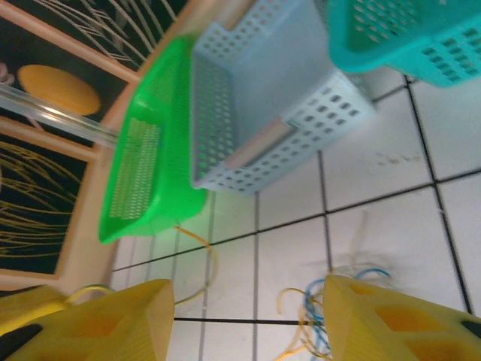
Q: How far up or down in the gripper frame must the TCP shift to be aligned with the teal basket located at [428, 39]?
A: 7.1 cm up
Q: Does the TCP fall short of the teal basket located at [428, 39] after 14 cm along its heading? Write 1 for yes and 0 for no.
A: 0
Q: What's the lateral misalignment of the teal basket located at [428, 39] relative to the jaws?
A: 9.7 cm to the right
